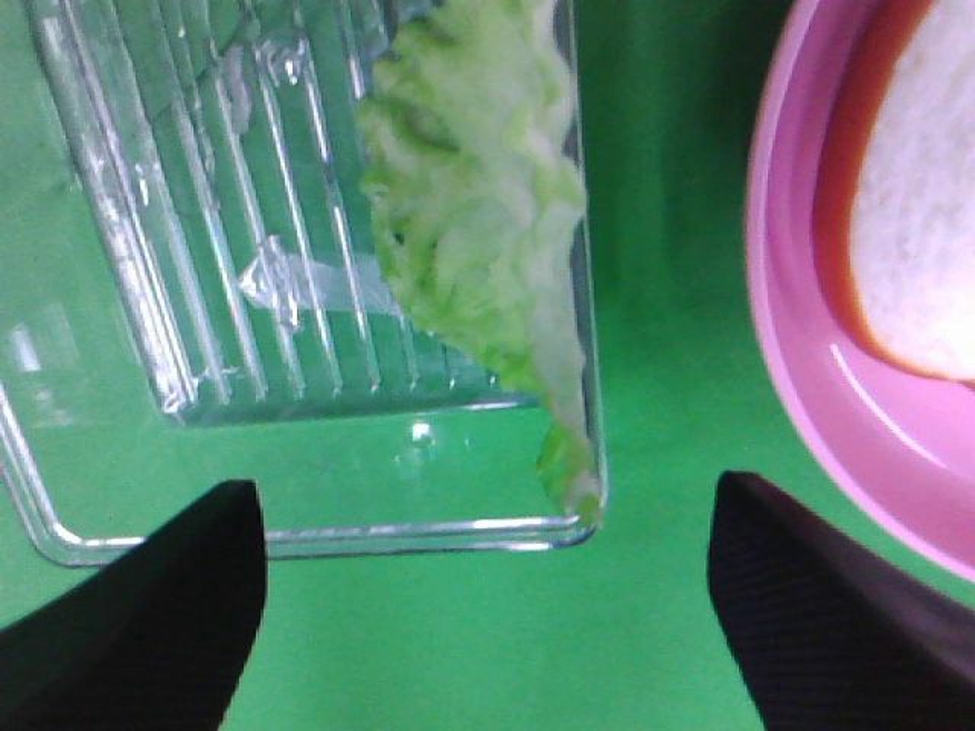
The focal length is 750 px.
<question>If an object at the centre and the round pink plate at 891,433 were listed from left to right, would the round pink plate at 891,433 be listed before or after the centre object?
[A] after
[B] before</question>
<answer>A</answer>
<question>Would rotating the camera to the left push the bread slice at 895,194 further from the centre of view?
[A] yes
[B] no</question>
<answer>A</answer>
